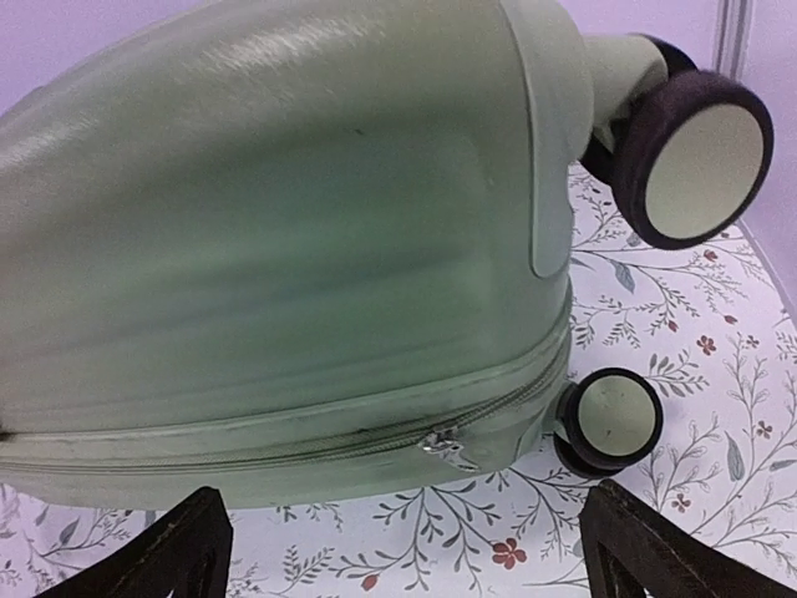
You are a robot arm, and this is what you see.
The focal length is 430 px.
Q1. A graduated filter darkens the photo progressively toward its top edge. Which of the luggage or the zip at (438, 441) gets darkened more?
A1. The luggage.

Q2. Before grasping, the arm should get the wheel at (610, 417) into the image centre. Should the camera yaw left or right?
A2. Right.

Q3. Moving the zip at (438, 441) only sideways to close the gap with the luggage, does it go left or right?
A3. Left.

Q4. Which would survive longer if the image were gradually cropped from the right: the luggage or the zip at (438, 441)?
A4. The luggage.

